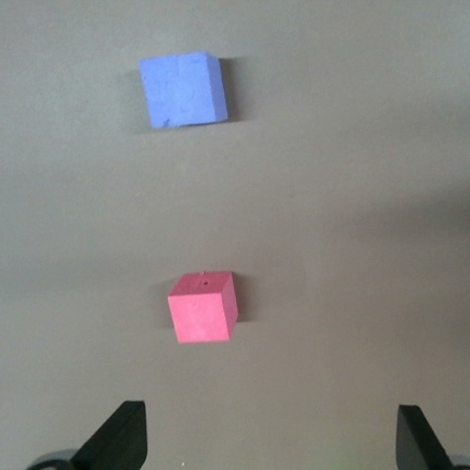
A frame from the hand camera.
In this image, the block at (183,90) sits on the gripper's left.
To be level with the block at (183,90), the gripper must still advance 0.236 metres.
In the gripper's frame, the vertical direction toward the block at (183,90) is up.
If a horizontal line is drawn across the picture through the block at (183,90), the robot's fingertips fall below it.
